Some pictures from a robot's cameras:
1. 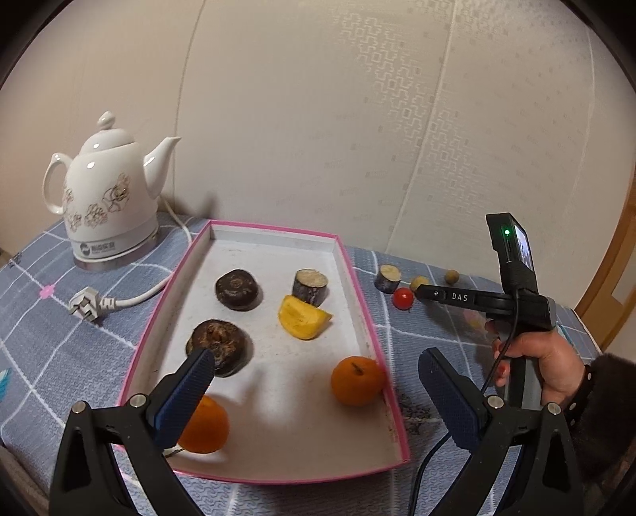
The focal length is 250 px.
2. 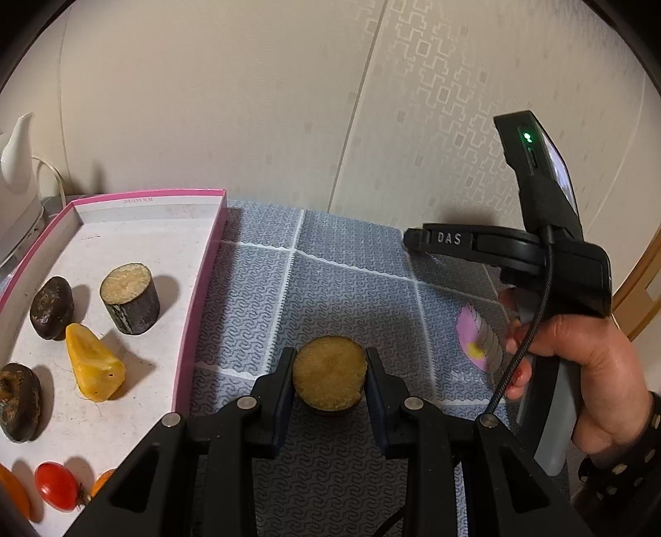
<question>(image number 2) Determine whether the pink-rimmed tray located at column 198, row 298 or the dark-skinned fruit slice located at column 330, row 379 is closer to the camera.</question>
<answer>The nearer one is the dark-skinned fruit slice.</answer>
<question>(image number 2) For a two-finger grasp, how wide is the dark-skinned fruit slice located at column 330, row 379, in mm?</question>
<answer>Something like 30mm.</answer>
